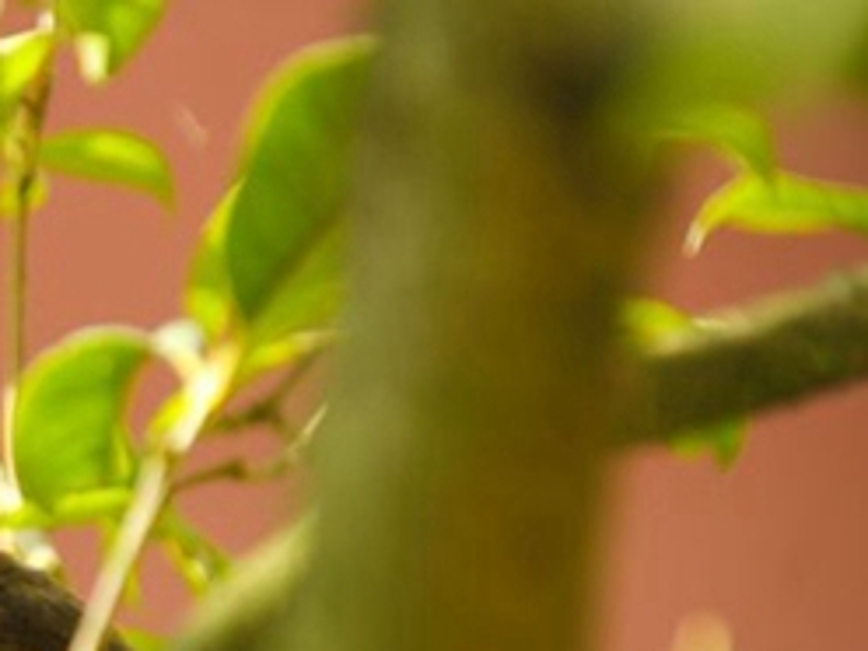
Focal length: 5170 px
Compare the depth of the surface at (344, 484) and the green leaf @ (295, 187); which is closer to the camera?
The surface at (344, 484).
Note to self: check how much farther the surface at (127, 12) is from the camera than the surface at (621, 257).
1.8 ft.
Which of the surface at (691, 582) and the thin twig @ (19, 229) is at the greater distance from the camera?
The surface at (691, 582).
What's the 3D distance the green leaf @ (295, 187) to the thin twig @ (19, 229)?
0.5 ft.
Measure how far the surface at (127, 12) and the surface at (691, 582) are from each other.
2.1 ft.
